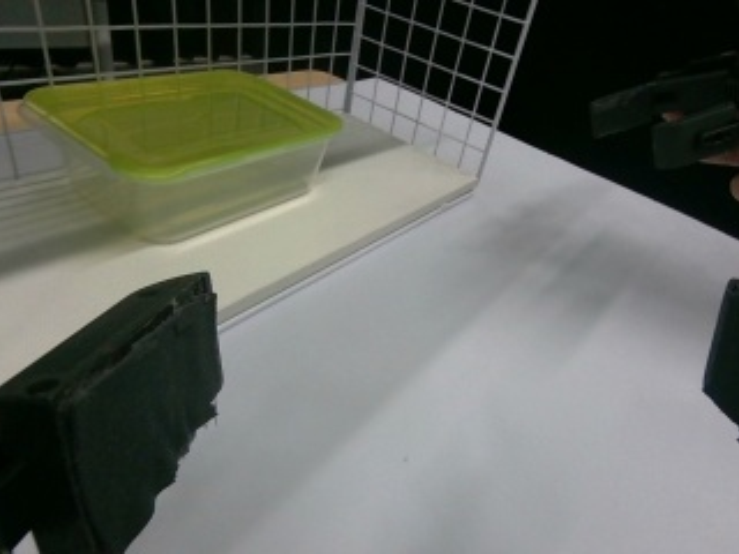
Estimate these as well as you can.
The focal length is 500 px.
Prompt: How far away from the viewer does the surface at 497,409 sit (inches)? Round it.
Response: Approximately 10 inches.

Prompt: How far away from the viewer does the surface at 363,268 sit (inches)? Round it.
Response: Approximately 12 inches.

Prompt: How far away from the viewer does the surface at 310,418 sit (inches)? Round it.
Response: Approximately 9 inches.

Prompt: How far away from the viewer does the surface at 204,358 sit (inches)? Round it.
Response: Approximately 3 inches.

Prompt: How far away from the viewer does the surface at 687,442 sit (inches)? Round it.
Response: Approximately 10 inches.

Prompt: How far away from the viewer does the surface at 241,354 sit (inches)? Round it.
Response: Approximately 10 inches.

